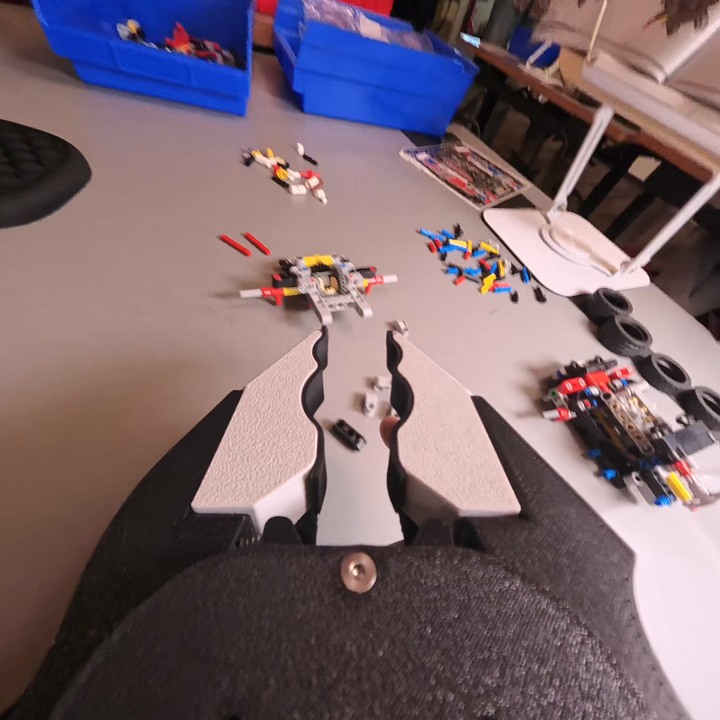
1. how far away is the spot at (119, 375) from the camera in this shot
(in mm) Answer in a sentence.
Seen from the camera, the spot at (119, 375) lies at a depth of 182 mm.
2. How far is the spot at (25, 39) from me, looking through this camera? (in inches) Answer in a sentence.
The estimated depth of the spot at (25, 39) from the camera is 15.3 in.
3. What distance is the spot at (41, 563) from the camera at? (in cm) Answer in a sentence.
Relative to the camera, the spot at (41, 563) sits at a depth of 13.0 cm.
